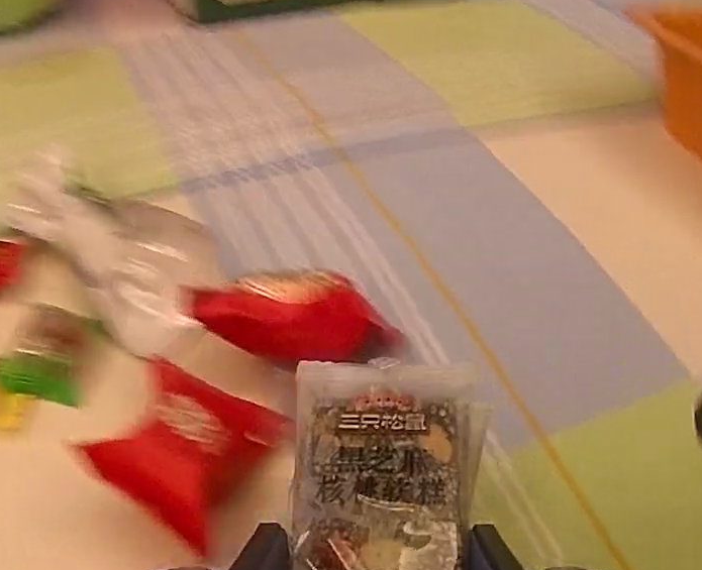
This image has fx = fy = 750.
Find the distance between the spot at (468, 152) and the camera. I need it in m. 0.362 metres
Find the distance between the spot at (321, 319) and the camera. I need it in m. 0.229 metres
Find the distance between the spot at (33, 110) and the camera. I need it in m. 0.381 metres
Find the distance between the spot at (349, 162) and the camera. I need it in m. 0.349 metres
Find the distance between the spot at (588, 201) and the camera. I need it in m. 0.339 metres
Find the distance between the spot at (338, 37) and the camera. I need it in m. 0.454 metres
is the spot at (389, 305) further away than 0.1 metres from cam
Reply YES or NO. YES
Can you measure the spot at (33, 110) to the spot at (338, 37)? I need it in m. 0.188 metres
